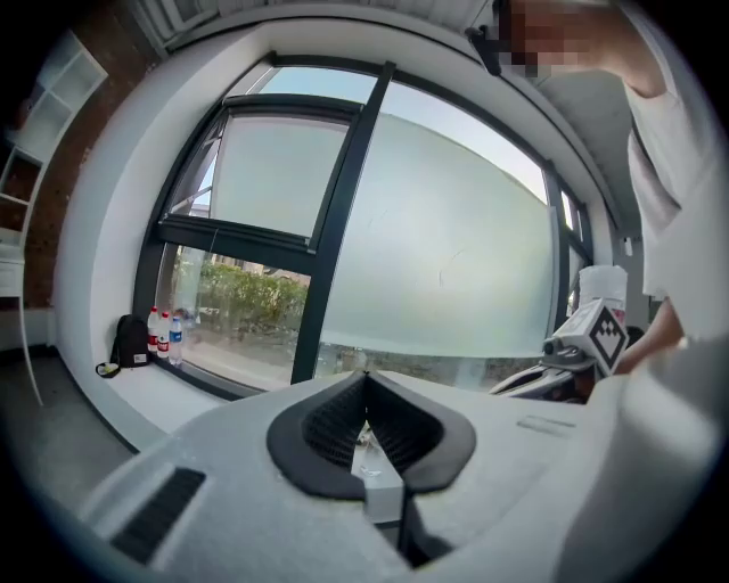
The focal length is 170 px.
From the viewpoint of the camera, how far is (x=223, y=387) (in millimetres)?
561

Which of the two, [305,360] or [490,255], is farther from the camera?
[490,255]

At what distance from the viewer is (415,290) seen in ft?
2.515

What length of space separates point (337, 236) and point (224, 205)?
67.4 centimetres

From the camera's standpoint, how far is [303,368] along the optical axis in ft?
1.844

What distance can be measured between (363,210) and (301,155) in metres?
0.467

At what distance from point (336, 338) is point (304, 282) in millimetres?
273

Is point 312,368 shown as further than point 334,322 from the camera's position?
No

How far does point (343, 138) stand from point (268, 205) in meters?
0.546

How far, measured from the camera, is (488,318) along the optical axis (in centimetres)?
82.4

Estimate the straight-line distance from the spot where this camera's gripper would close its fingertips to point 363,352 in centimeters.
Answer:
66.0

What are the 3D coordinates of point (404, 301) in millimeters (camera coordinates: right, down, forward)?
(184, 62, 756)

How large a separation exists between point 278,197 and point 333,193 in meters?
0.330

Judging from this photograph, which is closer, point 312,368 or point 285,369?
point 312,368

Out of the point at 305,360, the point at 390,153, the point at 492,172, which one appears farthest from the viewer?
the point at 492,172

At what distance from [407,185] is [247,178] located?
82.5 cm

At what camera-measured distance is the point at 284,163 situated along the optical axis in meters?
0.726

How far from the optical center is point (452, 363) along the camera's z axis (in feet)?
2.573

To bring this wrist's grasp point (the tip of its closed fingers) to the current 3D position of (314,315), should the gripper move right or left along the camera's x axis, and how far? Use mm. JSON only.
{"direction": "left", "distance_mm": 176}

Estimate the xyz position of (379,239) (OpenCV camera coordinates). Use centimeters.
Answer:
(7.2, -21.5, 75.3)

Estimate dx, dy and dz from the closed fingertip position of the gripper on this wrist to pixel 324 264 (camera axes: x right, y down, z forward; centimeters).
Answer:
(-14.7, -13.3, 47.8)

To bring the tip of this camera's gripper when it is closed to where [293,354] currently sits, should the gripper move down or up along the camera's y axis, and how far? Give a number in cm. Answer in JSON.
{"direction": "down", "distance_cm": 24.6}

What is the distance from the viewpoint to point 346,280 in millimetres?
724

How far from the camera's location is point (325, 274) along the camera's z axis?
587 millimetres

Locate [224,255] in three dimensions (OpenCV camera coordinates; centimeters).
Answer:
(-56.2, -12.9, 58.1)

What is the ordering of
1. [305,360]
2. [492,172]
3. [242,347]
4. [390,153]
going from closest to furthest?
[305,360] → [242,347] → [390,153] → [492,172]

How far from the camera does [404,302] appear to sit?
0.756 metres
